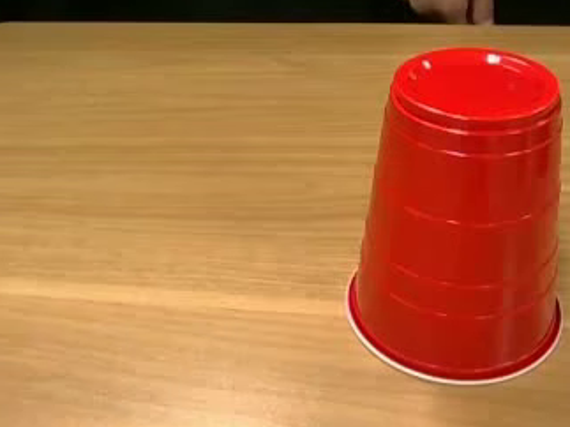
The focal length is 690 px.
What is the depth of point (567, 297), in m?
0.32
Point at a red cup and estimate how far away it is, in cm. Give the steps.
Pixel: (450, 293)
Edge pixels: (454, 50), (454, 382)
Size in the image = 382 - 50 = 332 px
Real size: about 13.3 cm
Distance = focal length * real size / size in the image = 690 * 13.3 / 332 = 27.6 cm
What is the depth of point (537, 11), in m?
0.63
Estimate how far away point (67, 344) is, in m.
0.31
